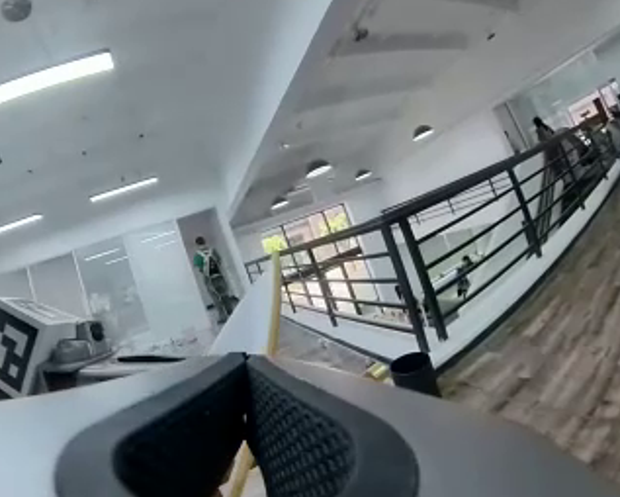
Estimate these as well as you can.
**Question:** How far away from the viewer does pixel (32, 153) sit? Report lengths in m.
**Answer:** 3.10 meters or so.

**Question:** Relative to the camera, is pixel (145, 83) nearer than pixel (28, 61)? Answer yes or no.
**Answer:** No

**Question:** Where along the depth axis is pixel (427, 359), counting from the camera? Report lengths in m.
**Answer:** 1.51 meters.

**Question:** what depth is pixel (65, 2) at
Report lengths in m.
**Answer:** Maybe 1.43 meters.

